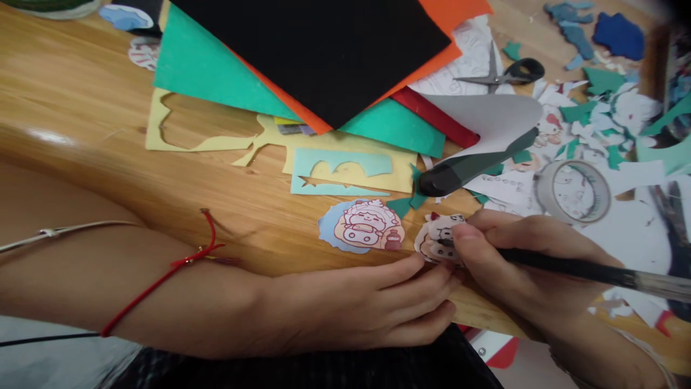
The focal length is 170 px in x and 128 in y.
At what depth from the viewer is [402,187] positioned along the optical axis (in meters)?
0.14

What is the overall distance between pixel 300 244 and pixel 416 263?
0.09m

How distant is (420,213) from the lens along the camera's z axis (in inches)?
5.85

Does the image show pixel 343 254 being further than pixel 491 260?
Yes

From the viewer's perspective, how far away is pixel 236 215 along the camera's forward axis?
4.88 inches

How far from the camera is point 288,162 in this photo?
0.13 m

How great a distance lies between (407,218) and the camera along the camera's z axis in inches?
5.79

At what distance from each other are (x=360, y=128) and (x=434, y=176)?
0.07 metres

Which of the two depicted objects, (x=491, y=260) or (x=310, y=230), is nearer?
(x=491, y=260)

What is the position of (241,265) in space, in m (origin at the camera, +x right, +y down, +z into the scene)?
(-0.074, 0.067, 0.120)

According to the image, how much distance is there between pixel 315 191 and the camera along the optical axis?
0.13 metres

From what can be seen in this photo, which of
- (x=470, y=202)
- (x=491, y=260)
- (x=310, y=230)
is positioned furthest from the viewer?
(x=470, y=202)

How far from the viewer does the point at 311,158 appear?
0.14m

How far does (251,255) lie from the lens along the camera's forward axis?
0.12 metres

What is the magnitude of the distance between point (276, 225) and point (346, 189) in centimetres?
6.4

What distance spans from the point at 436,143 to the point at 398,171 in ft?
0.16

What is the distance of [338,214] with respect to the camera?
0.14m

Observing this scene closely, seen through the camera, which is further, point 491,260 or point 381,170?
point 381,170

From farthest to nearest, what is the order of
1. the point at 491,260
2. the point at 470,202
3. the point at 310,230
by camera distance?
1. the point at 470,202
2. the point at 310,230
3. the point at 491,260

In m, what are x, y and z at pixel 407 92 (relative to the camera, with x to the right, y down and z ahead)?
(0.048, -0.106, 0.132)

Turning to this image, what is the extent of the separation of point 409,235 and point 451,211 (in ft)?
0.16

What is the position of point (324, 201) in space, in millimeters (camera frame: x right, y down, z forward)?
(-17, 7, 135)

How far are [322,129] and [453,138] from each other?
121 millimetres
